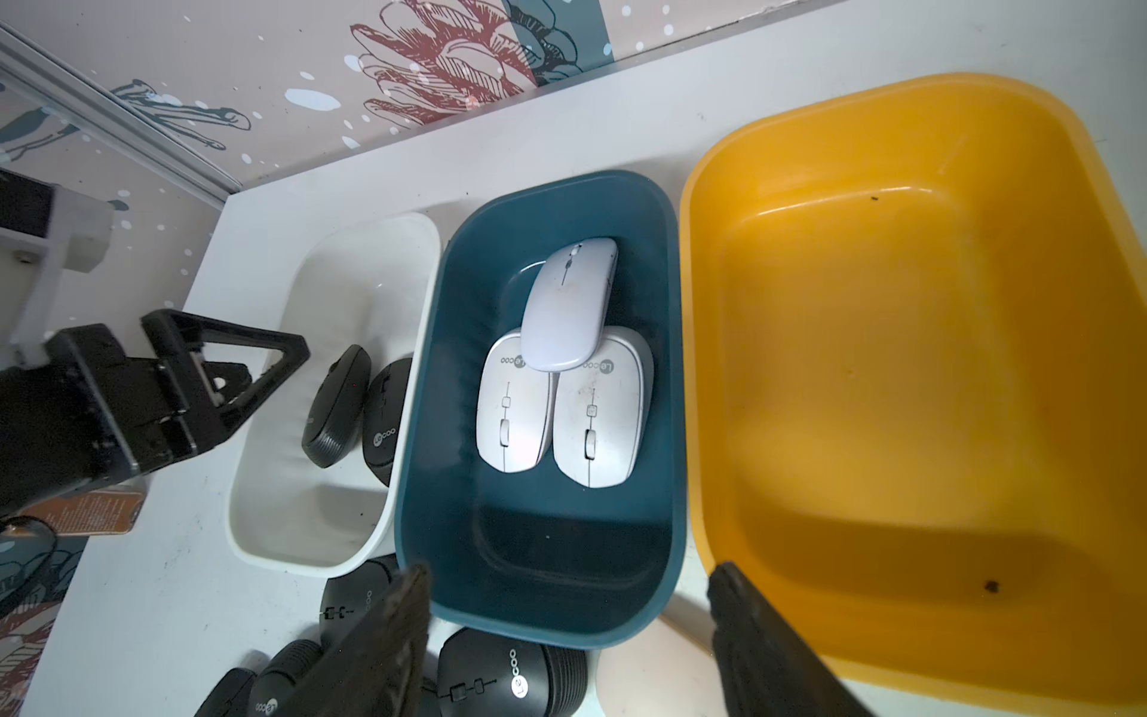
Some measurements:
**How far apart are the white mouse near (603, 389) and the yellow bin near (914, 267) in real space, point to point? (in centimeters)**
19.1

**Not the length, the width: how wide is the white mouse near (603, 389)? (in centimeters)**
5.9

